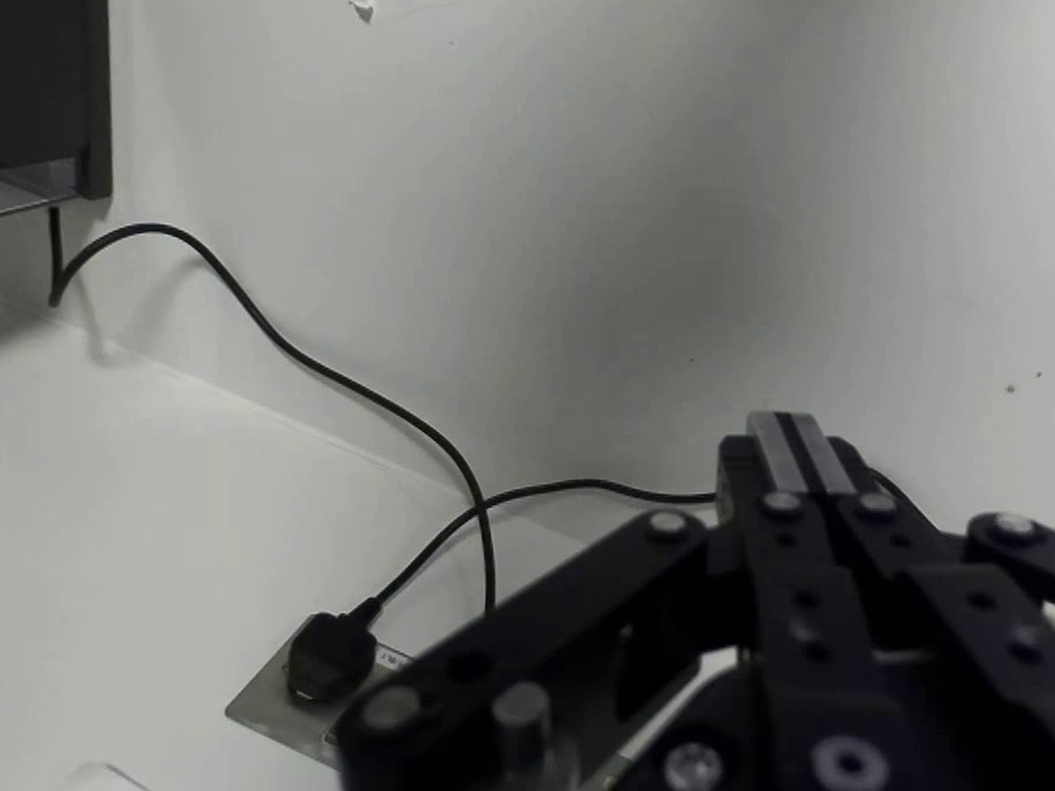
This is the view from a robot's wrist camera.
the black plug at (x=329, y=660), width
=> 4.9 cm
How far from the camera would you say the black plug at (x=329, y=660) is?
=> 47.6 cm
